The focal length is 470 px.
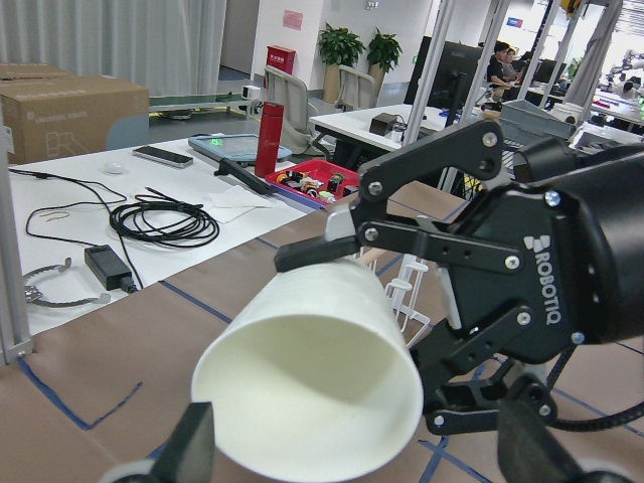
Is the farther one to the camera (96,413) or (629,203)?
(96,413)

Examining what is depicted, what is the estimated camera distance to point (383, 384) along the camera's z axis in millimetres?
188

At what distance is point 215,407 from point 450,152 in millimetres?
143

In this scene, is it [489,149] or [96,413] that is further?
[96,413]

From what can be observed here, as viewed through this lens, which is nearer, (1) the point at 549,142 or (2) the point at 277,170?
(1) the point at 549,142

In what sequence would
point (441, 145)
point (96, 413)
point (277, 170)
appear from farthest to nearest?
point (277, 170)
point (96, 413)
point (441, 145)

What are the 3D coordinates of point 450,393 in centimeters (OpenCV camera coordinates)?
(6.1, 7.5, 22.9)

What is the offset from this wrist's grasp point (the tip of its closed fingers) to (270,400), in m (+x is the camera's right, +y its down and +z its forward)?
(-0.035, 0.008, 0.032)

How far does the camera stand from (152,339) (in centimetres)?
62.3

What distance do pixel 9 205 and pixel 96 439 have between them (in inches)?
9.86

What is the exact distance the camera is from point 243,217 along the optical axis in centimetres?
116.5

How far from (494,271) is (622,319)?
56 millimetres

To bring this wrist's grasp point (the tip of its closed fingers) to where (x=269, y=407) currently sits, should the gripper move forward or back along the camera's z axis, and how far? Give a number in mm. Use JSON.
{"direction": "forward", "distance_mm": 31}

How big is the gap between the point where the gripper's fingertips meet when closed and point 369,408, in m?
0.030

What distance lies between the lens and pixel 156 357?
1.954 ft

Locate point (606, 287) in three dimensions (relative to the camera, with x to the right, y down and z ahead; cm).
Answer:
(11.9, 2.0, 19.7)

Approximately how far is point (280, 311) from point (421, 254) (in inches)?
3.21

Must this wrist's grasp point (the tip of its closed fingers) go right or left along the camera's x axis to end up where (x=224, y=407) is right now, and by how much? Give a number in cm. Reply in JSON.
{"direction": "left", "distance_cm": 5.1}

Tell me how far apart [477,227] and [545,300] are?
47 mm

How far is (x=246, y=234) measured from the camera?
3.592 feet

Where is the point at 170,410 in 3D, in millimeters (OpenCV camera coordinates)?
(-178, 194, 532)

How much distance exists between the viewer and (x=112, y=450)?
1.554 ft

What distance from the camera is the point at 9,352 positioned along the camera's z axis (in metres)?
0.516

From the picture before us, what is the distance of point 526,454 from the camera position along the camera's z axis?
126 mm

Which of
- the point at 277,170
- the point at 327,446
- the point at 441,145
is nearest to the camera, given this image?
the point at 327,446

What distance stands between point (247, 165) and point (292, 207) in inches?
11.73

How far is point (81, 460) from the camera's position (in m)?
0.457
